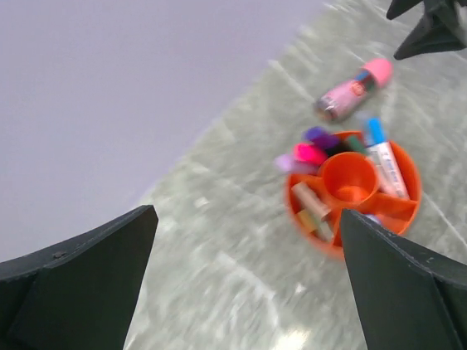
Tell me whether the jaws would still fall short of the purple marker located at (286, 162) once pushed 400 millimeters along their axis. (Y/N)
N
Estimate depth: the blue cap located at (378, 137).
From the lens, the blue cap located at (378, 137) is about 375 millimeters away.
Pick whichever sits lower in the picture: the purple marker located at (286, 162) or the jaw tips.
In the picture, the jaw tips appear lower than the purple marker located at (286, 162).
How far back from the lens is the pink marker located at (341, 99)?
The distance between the lens and the pink marker located at (341, 99) is 495 millimeters.
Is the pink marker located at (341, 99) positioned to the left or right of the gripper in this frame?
To center on the pink marker located at (341, 99), the arm must translate right.
